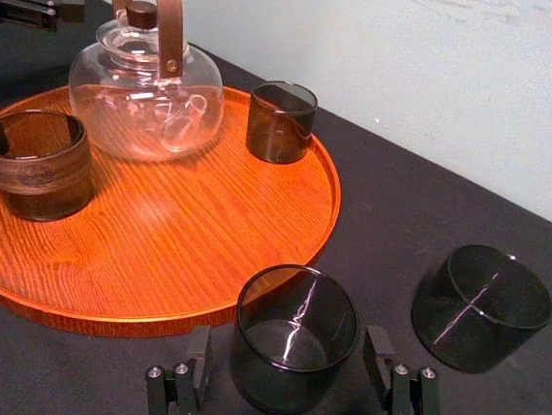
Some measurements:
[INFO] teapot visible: yep
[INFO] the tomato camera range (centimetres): not in frame
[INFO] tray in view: yep
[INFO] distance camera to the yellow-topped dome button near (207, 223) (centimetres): no yellow-topped dome button visible
